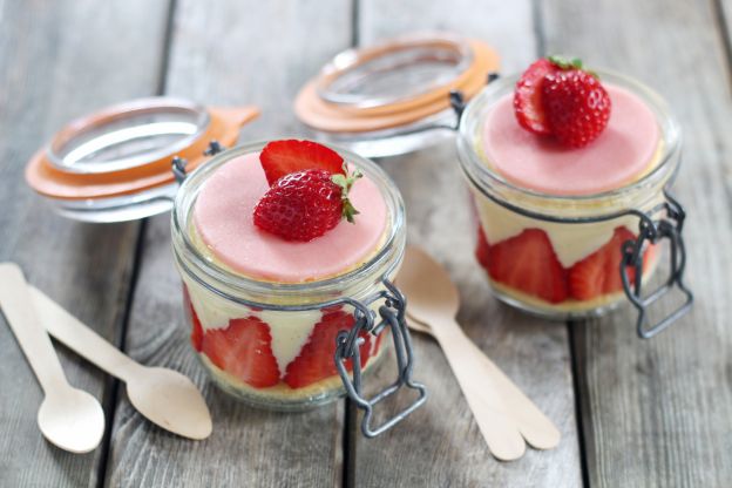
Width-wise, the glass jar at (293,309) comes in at 9.3 cm.
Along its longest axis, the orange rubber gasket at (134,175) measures 10.0 cm.
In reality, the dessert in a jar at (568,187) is 10.2 cm wide.
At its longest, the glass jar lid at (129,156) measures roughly 10.2 cm.
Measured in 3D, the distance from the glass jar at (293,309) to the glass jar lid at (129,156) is 16.3 cm.
